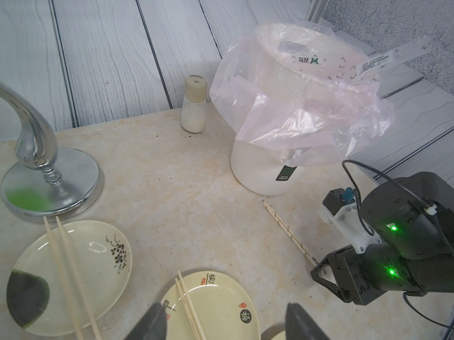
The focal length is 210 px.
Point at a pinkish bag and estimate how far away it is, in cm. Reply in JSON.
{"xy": [278, 119], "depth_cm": 27.4}
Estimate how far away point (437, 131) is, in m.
0.484
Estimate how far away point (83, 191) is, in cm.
35.7
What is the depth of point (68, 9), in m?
0.356
